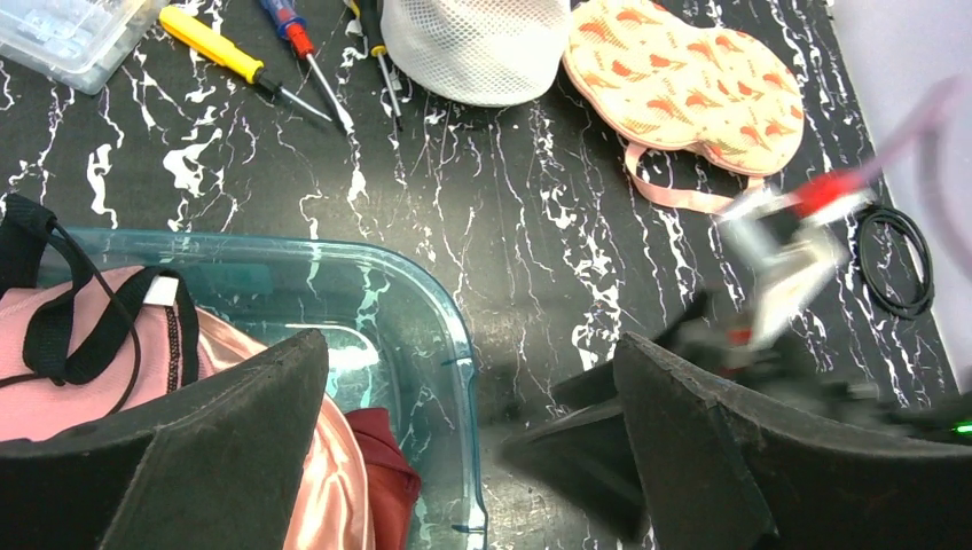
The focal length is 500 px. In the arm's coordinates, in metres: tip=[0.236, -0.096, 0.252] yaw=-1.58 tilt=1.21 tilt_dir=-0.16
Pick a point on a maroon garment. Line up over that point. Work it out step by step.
Maroon garment: at (393, 478)
Where the gripper would land: (357, 394)
Offset right in the picture ≈ 0.025 m
Offset up in the picture ≈ -0.057 m
Picture right, in the arm's axes = (cos(yaw), sin(yaw)) = (cos(-1.58), sin(-1.58)) = (-0.009, -1.000)
Picture up, in the arm's axes = (-sin(yaw), cos(yaw)) = (1.000, -0.009)
Move = offset right × picture right + offset up × picture up = 0.025 × (-0.009, -1.000) + (-0.057) × (1.000, -0.009) = (-0.057, -0.024) m
Goal = tip + move = (0.236, -0.096) + (-0.057, -0.024) = (0.179, -0.120) m
Distance to move = √((-0.057)² + (-0.024)²) = 0.062 m
Already lined up (within 0.02 m)? 0.062 ≥ 0.02, so no
